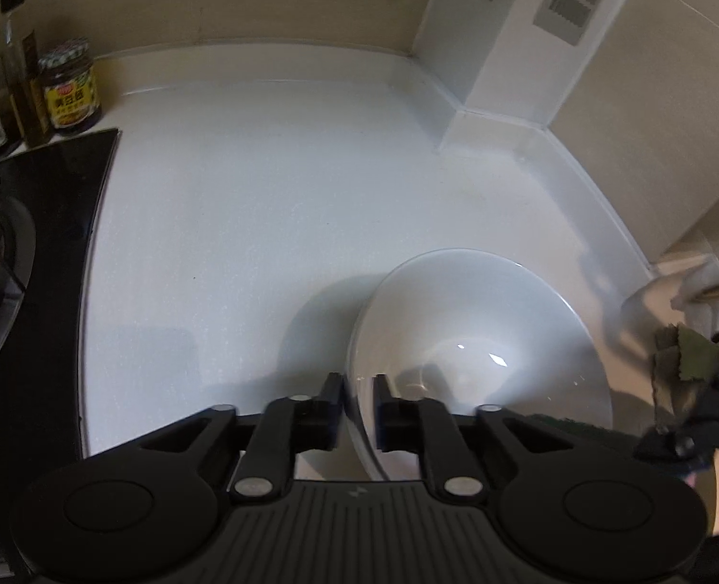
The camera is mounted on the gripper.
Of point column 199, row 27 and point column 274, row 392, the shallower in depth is point column 274, row 392.
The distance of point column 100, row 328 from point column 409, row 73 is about 46.1 centimetres.
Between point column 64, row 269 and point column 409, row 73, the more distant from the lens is point column 409, row 73.
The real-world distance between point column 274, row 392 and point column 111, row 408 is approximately 10.4 centimetres.
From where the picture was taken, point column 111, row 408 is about 17.0 centimetres away.
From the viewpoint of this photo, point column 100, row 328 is 19.2 centimetres away.
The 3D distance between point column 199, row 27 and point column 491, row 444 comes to 47.0 centimetres.
